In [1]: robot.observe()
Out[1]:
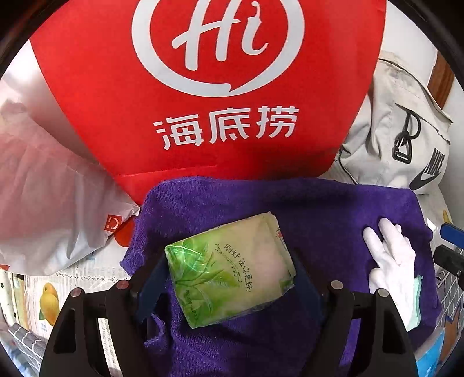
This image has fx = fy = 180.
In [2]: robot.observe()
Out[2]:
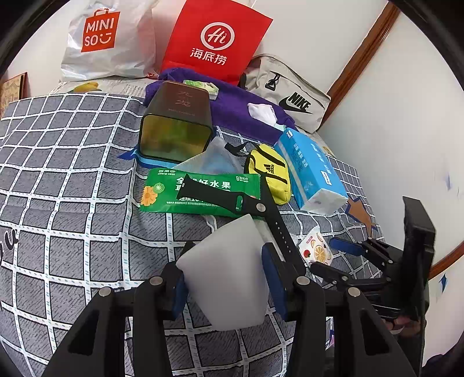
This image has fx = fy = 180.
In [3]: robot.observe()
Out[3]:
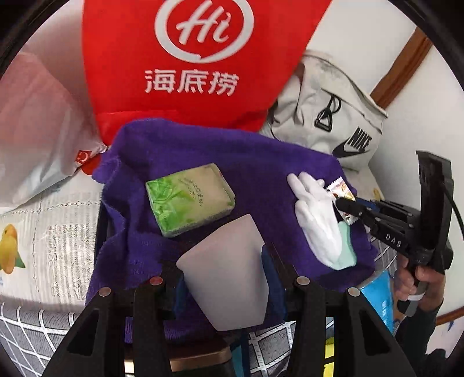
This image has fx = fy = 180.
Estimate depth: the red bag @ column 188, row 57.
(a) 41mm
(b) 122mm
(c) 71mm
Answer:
(b)
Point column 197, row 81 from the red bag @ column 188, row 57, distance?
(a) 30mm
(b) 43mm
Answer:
(a)
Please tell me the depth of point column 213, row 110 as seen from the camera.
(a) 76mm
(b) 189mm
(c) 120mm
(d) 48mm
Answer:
(b)
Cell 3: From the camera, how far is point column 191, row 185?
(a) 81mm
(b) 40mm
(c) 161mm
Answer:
(c)
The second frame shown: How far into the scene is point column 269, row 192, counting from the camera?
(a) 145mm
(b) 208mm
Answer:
(b)
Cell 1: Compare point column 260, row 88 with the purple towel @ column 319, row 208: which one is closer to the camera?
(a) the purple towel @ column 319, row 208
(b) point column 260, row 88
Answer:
(b)
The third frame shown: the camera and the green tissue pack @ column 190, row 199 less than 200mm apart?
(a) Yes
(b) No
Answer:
(a)
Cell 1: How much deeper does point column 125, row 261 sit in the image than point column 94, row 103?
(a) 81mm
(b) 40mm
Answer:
(b)
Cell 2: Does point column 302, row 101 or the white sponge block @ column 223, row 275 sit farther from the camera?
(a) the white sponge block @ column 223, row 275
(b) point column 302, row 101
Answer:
(b)
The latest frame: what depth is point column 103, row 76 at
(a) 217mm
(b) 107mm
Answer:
(b)
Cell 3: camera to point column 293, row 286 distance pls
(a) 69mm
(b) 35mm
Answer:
(a)
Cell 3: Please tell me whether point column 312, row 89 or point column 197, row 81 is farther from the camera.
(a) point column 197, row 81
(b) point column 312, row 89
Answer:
(b)
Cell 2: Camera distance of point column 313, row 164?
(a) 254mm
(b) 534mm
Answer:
(a)
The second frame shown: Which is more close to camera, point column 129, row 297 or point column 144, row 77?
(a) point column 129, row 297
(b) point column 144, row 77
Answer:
(a)
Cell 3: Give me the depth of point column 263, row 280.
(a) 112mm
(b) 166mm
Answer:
(a)
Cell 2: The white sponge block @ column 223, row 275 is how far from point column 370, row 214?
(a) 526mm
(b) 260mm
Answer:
(a)
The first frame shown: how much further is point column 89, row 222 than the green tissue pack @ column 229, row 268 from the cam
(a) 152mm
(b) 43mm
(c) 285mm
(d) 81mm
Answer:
(b)
